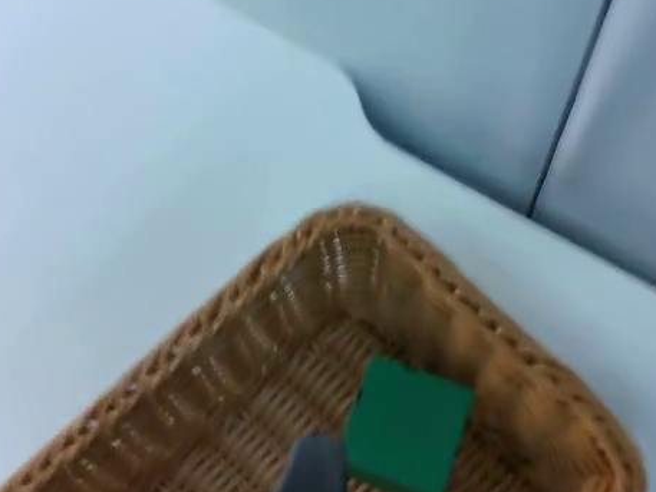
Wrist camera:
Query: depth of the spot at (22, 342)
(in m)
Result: 0.471m.
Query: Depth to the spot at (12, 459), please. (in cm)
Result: 44.7cm.
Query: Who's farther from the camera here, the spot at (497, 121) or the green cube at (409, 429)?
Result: The spot at (497, 121).
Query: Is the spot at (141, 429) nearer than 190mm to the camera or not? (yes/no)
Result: No.
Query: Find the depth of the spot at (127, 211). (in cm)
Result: 49.5cm.
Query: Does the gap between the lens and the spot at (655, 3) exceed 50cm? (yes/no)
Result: No.
